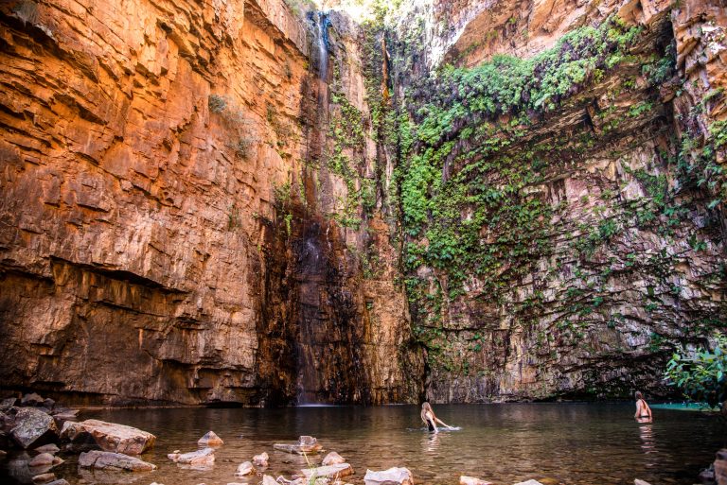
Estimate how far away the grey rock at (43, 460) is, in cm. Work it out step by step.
Edges: (29, 462), (54, 459)
True span ≈ 31.1 cm
Apparent span = √((54 − 29)² + (462 − 459)²) = 25 px
Focal length ≈ 440 px
Distance = focal length × true span ÷ apparent span = 440 × 31.1 ÷ 25 = 547.4 cm
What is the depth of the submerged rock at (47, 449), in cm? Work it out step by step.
Edges: (35, 448), (60, 450)
True span ≈ 34.2 cm
Apparent span = √((60 − 35)² + (450 − 448)²) = 25 px
Distance = focal length × true span ÷ apparent span = 440 × 34.2 ÷ 25 = 601.9 cm
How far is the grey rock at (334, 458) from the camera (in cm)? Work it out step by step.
Edges: (321, 463), (345, 459)
True span ≈ 31.4 cm
Apparent span = √((345 − 321)² + (463 − 459)²) = 24 px
Distance = focal length × true span ÷ apparent span = 440 × 31.4 ÷ 24 = 575.7 cm
